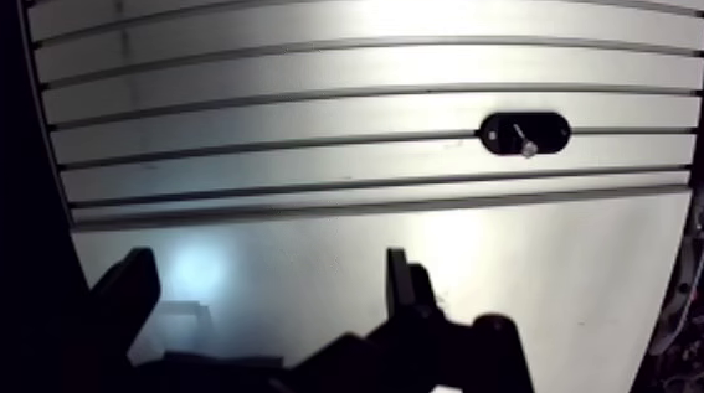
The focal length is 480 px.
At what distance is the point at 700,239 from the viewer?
1.713 ft

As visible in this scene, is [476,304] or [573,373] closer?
[476,304]

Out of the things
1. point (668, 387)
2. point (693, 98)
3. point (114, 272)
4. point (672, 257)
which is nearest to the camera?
point (114, 272)

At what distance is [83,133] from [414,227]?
0.391 metres

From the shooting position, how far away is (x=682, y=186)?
1.696ft

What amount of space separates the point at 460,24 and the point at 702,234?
1.439 feet

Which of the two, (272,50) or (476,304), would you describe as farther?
(476,304)

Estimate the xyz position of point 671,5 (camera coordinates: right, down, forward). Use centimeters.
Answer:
(37.2, -22.6, 43.2)

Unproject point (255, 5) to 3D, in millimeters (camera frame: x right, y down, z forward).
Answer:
(-95, -188, 435)

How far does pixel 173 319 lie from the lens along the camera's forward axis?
22.15 inches

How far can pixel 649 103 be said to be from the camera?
0.476 m

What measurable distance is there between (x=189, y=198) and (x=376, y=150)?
215mm

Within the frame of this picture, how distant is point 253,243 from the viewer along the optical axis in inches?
20.52

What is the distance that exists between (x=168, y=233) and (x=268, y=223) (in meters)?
0.120

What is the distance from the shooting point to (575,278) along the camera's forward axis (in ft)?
1.828

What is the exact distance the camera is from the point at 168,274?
1.761 ft

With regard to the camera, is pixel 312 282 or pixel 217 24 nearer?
pixel 217 24

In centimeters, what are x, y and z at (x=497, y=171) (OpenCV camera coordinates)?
(15.9, -2.8, 50.7)

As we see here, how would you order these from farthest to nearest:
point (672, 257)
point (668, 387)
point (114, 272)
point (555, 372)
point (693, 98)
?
point (668, 387)
point (555, 372)
point (672, 257)
point (693, 98)
point (114, 272)

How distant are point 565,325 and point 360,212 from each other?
33.2 cm

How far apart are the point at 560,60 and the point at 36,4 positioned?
1.907 feet

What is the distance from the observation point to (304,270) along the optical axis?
21.15 inches

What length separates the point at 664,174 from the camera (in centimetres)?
51.2
